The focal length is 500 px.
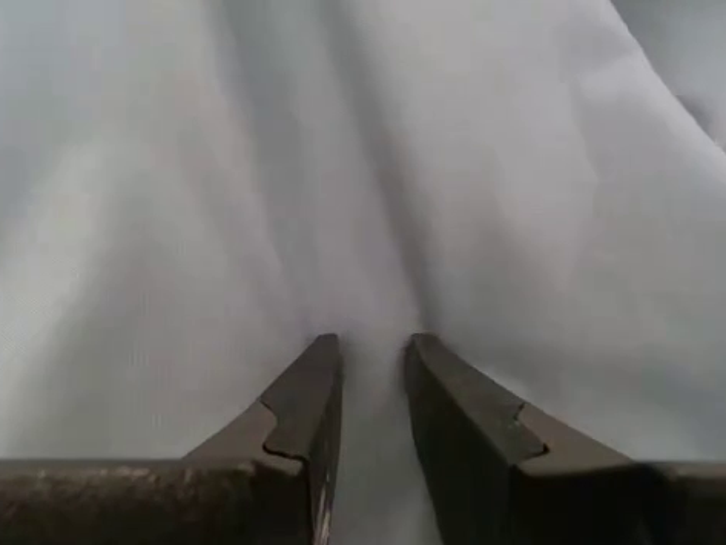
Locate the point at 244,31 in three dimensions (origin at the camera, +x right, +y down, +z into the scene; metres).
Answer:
(-0.029, -0.058, 0.118)

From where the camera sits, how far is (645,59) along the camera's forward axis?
123 mm

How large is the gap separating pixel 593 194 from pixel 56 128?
0.13 m

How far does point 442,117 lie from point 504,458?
8.0cm

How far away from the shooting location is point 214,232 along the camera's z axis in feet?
0.37

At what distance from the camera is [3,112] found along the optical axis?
111mm

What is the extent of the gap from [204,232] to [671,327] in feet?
0.35

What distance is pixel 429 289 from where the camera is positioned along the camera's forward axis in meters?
0.11

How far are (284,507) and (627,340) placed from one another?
91 millimetres

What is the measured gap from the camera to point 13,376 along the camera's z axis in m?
0.10

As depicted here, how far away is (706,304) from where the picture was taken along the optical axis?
11.6 cm

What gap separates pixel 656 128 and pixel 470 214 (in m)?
0.05

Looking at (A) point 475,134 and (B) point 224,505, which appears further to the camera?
(A) point 475,134

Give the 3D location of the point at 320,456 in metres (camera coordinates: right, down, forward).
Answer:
(-0.006, 0.027, 0.071)

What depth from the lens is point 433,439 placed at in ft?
0.30

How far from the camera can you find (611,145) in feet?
0.39

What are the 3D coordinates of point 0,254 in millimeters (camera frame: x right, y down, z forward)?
(-84, -4, 108)

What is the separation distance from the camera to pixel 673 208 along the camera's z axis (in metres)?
0.12

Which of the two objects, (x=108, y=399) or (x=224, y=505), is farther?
(x=108, y=399)

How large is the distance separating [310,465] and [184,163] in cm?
7.9
